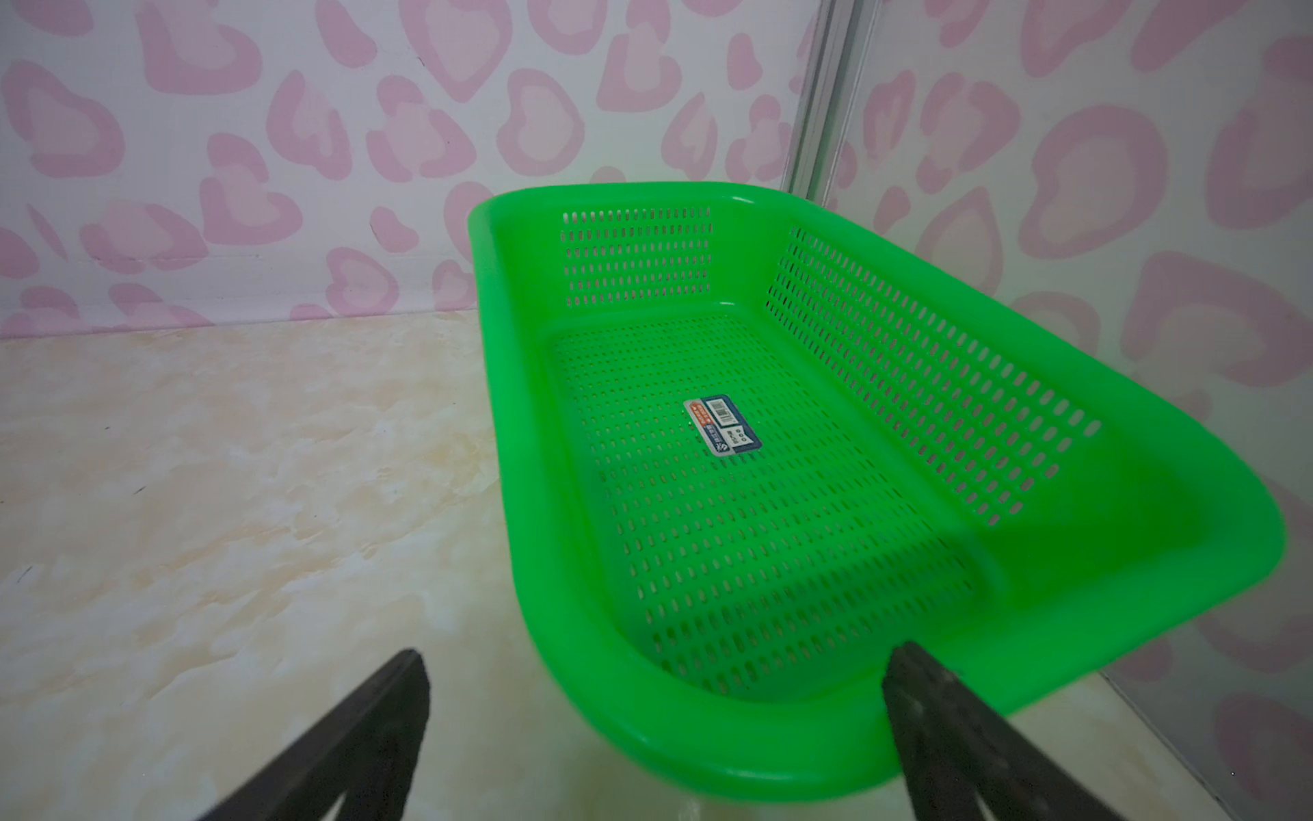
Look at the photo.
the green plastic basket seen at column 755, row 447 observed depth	28.5 cm
